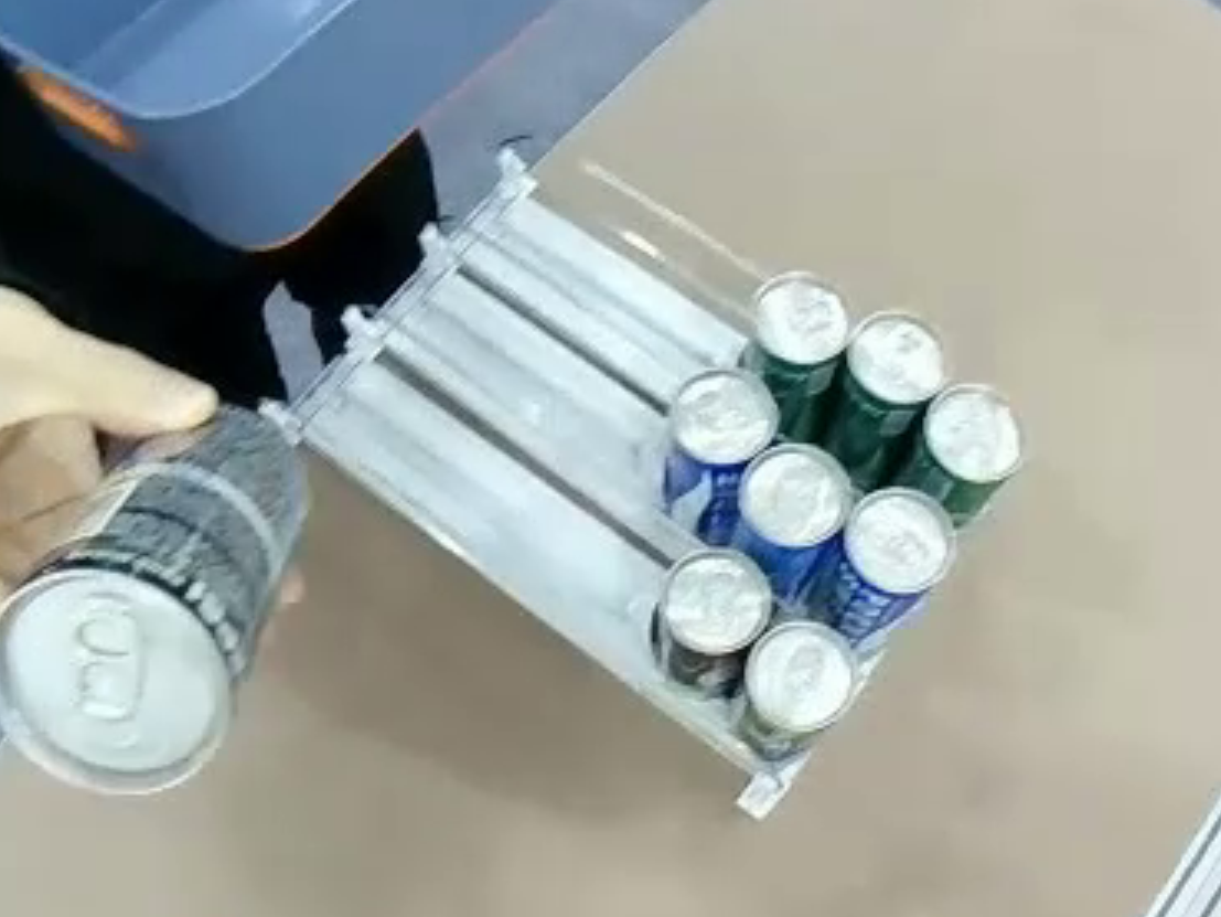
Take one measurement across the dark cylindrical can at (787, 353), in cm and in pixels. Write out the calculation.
True size ≈ 4.3 cm
Opposite edges: (752, 344), (835, 367)
Apparent size = √((835 − 752)² + (367 − 344)²) = 86 px
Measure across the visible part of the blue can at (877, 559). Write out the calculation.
True size ≈ 4.8 cm
Opposite edges: (844, 533), (924, 597)
Apparent size = √((924 − 844)² + (597 − 533)²) = 102 px
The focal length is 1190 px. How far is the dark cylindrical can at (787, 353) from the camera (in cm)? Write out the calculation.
Depth = focal length × true size / apparent size = 1190 × 4.3 / 86 = 59.5 cm
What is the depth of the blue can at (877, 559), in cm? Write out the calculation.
Depth = focal length × true size / apparent size = 1190 × 4.8 / 102 = 56.0 cm
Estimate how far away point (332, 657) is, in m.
0.686
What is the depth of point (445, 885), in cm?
64.7
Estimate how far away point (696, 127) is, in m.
0.779
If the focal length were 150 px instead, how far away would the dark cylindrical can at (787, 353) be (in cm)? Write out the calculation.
Depth = focal length × true size / apparent size = 150 × 4.3 / 86 = 7.5 cm
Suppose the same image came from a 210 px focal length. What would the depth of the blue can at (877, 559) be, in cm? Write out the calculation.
Depth = focal length × true size / apparent size = 210 × 4.8 / 102 = 9.9 cm
